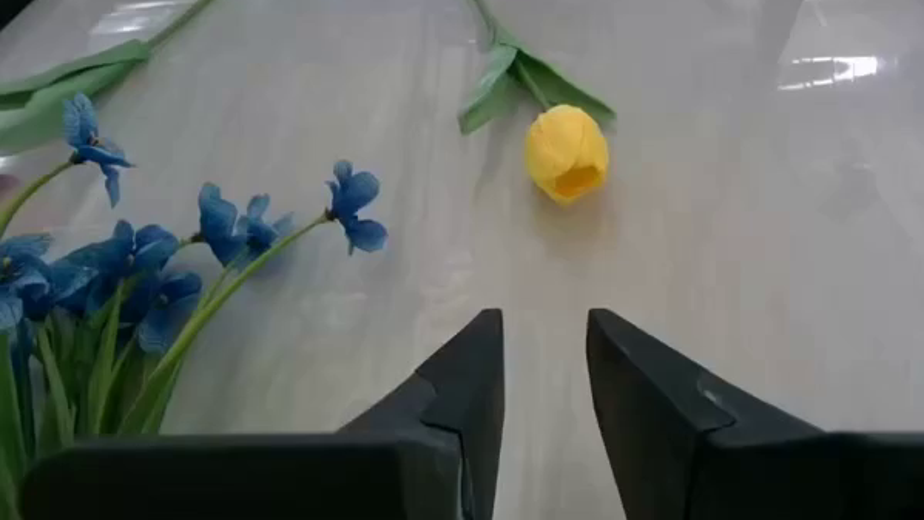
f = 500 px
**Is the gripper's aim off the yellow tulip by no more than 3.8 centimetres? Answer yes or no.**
Yes.

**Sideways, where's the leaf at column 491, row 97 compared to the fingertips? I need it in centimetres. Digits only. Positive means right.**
-1.5

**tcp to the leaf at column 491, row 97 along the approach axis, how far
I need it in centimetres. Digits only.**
17.3

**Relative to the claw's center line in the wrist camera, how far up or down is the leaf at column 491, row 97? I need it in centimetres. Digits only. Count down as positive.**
-3.9

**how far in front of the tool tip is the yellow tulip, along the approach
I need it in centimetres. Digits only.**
9.2

